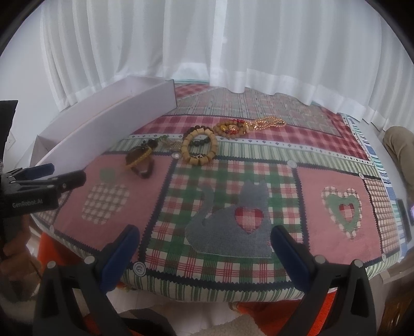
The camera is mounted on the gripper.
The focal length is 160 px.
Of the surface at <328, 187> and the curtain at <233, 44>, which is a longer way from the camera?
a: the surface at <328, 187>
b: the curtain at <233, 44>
b: the curtain at <233, 44>

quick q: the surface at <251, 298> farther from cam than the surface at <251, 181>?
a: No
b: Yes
a: No

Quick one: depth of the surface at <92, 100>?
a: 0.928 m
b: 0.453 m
b: 0.453 m

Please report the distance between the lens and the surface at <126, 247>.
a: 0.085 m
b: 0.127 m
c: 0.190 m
a: 0.085 m

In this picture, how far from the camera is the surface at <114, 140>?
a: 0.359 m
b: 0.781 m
a: 0.359 m

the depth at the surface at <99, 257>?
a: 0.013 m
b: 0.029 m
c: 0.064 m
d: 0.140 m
c: 0.064 m

